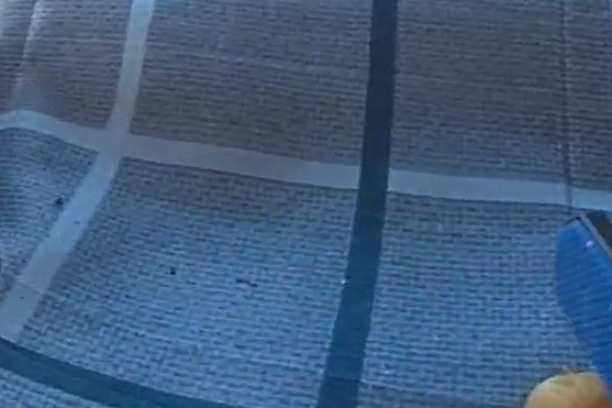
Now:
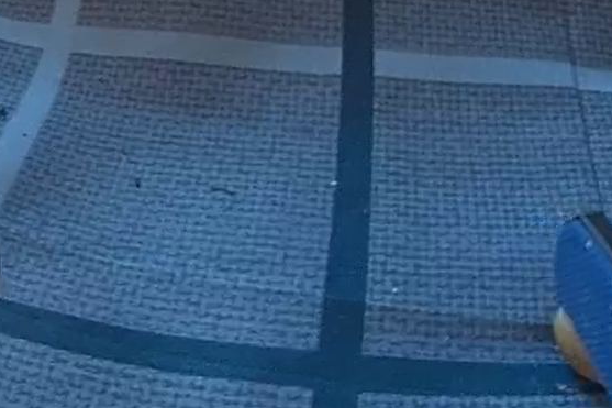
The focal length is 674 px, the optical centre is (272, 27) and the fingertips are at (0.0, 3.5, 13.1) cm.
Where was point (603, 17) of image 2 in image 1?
[600, 142]
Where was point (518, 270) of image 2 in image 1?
[499, 362]
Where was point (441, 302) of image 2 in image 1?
[427, 385]
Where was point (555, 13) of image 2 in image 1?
[555, 139]
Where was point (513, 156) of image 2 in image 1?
[505, 265]
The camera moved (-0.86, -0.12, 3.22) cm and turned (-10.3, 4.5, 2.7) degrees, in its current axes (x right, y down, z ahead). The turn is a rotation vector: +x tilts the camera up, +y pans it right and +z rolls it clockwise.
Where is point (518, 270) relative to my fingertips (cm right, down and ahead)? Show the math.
Same point in image 1: (499, 362)
Lens distortion: too large to triangulate
Depth ≈ 16.3 cm
Right of the camera ≈ 6.6 cm
Down from the camera ≈ 6.5 cm
Offset = (right, down, depth) - fingertips = (6.6, 6.5, 16.3) - (0.0, 3.5, 13.1) = (6.6, 3.0, 3.2) cm
Is that point where the fingertips would close? no
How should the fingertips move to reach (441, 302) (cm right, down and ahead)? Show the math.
Same point in image 1: (427, 385)
Lens distortion: too large to triangulate
Depth ≈ 15.8 cm
Right of the camera ≈ 4.3 cm
Down from the camera ≈ 7.0 cm
Offset = (right, down, depth) - fingertips = (4.3, 7.0, 15.8) - (0.0, 3.5, 13.1) = (4.3, 3.5, 2.7) cm
Is that point where the fingertips would close? no
